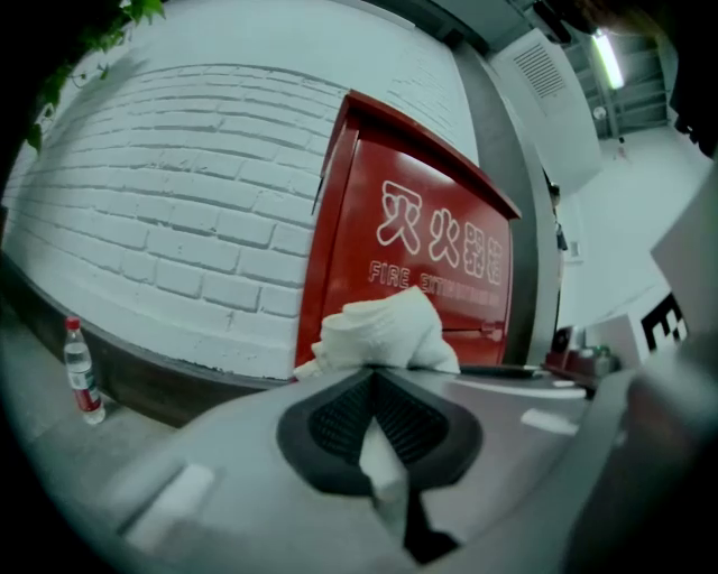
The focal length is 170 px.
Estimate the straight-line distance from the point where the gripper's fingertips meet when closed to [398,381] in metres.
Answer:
0.026

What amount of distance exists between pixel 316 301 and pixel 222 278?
0.290 m

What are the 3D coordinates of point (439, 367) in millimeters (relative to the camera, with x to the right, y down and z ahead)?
(47, 52, 94)

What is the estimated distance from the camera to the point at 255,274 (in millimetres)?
303

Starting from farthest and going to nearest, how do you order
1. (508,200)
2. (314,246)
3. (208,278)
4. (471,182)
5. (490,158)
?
1. (490,158)
2. (208,278)
3. (508,200)
4. (471,182)
5. (314,246)

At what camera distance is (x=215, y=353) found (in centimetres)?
25.6

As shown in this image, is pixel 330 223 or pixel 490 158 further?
pixel 490 158

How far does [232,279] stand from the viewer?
0.286 m

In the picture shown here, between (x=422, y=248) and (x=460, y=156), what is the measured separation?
156 mm

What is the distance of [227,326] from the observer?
0.278 metres

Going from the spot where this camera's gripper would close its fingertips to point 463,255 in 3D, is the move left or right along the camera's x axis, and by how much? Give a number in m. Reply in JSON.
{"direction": "right", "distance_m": 0.113}

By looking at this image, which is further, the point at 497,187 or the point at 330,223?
the point at 497,187

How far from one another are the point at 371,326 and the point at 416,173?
0.170 metres

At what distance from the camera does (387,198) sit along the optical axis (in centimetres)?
14.7

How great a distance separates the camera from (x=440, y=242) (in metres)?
0.170

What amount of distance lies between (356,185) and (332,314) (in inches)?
4.43

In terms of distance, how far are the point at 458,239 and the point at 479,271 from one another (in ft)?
0.194

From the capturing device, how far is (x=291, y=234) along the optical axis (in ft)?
1.080

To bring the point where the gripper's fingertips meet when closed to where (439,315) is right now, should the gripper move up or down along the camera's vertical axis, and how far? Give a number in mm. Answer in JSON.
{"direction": "up", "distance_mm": 20}

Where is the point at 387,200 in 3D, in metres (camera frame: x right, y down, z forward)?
(0.022, -0.079, 0.147)

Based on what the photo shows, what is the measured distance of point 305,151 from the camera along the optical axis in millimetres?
330

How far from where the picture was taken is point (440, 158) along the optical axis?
17.8 centimetres

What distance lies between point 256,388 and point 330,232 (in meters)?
0.325

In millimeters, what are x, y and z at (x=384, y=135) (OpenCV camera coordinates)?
(22, -166, 151)

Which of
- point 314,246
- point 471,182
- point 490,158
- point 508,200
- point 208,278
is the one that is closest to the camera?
point 314,246

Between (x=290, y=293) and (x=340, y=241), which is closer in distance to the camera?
(x=340, y=241)

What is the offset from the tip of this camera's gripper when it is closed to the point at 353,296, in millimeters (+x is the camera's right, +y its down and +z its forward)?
(-16, -44, 21)
